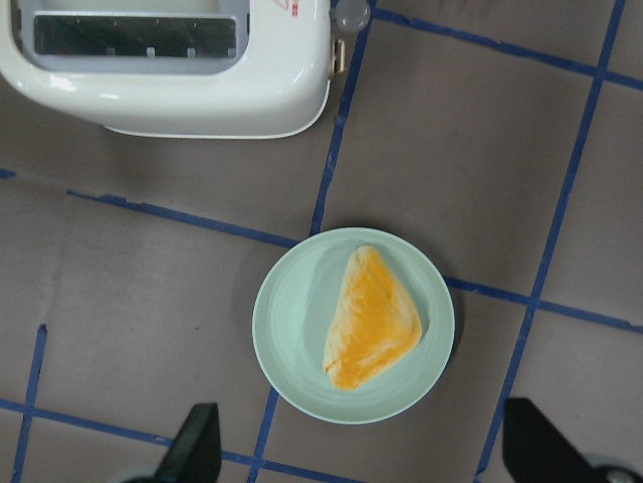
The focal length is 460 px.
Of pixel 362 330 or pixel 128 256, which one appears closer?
pixel 362 330

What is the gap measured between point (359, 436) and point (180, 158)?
340mm

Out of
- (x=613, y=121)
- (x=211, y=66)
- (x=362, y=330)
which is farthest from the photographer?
(x=613, y=121)

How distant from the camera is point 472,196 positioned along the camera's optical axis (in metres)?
0.466

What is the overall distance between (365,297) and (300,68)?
0.712ft

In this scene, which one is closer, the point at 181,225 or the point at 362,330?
the point at 362,330

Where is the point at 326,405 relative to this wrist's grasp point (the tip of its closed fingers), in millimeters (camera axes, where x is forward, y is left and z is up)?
(314, 12, -110)

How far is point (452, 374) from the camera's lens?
48.5 cm

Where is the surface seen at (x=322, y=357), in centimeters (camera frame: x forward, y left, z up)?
(47.4, 0.6, -12.2)

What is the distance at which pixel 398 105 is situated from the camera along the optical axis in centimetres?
45.5

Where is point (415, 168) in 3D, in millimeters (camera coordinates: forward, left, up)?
(462, -87, 69)

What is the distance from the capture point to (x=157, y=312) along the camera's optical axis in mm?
474

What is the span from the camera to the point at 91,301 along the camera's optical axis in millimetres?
472

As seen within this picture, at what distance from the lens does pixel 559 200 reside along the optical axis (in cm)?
46.8

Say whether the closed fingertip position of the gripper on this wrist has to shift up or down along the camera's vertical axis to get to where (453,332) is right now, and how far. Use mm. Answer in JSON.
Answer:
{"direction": "down", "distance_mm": 34}

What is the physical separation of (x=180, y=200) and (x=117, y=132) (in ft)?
0.294

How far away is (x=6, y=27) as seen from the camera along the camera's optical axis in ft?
0.934

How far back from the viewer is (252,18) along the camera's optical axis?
29.0 cm

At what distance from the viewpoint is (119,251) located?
1.530ft

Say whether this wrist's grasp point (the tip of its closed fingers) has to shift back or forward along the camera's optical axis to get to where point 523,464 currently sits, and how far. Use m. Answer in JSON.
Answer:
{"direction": "back", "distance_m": 0.029}

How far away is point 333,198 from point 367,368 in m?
0.169

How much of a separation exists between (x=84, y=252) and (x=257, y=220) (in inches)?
6.96

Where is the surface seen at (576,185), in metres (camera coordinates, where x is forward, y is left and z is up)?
(0.467, -0.250, 0.053)

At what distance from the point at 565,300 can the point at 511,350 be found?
0.075 m

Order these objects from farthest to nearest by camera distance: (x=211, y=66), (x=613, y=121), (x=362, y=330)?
1. (x=613, y=121)
2. (x=362, y=330)
3. (x=211, y=66)

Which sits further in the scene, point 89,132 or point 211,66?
point 89,132

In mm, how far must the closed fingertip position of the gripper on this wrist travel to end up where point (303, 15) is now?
240
